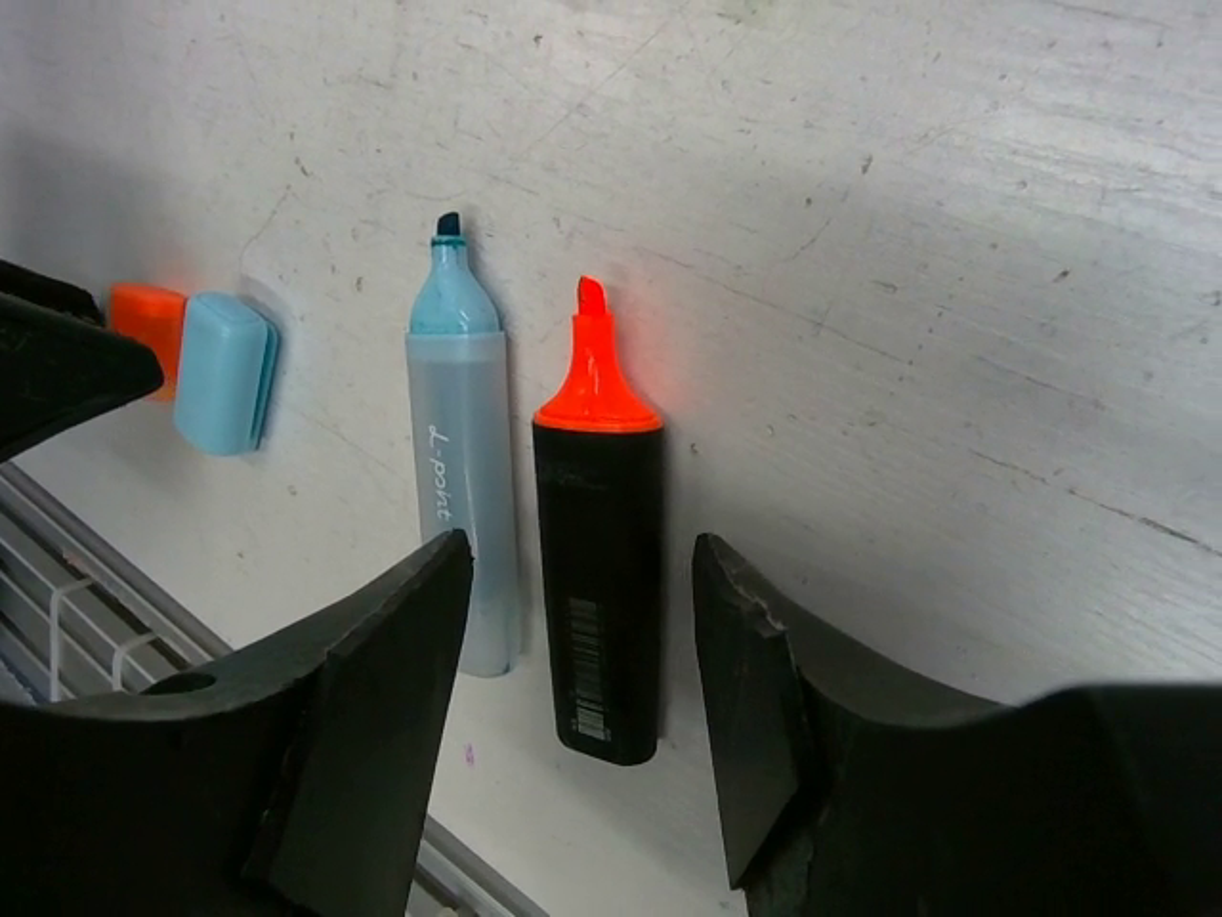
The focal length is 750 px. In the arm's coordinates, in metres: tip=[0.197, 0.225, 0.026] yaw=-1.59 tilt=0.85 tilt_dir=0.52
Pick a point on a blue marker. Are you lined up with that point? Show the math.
Blue marker: pixel (455, 339)
Going straight down, the gripper lands at: (579, 552)
Offset right in the image ≈ -0.030 m
Offset up in the image ≈ 0.041 m
Image right, in the arm's axes = (cos(yaw), sin(yaw)) = (cos(-1.59), sin(-1.59)) = (-0.019, -1.000)
Image up, in the arm's axes = (-sin(yaw), cos(yaw)) = (1.000, -0.019)
Move = offset right × image right + offset up × image up = -0.030 × (-0.019, -1.000) + 0.041 × (1.000, -0.019) = (0.042, 0.029) m
Target = tip + move = (0.197, 0.225) + (0.042, 0.029) = (0.239, 0.254) m
Distance to move = √(0.042² + 0.029²) = 0.051 m
Lined up (within 0.02 m)? 0.051 ≥ 0.02, so no
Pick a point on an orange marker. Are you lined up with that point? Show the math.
Orange marker: pixel (596, 430)
Going straight down, the gripper lands at: (579, 552)
Offset right in the image ≈ 0.006 m
Offset up in the image ≈ 0.025 m
Image right, in the arm's axes = (cos(yaw), sin(yaw)) = (cos(-1.59), sin(-1.59)) = (-0.019, -1.000)
Image up, in the arm's axes = (-sin(yaw), cos(yaw)) = (1.000, -0.019)
Move = offset right × image right + offset up × image up = 0.006 × (-0.019, -1.000) + 0.025 × (1.000, -0.019) = (0.025, -0.006) m
Target = tip + move = (0.197, 0.225) + (0.025, -0.006) = (0.222, 0.219) m
Distance to move = √(0.025² + (-0.006)²) = 0.026 m
Lined up (within 0.02 m)? 0.026 ≥ 0.02, so no
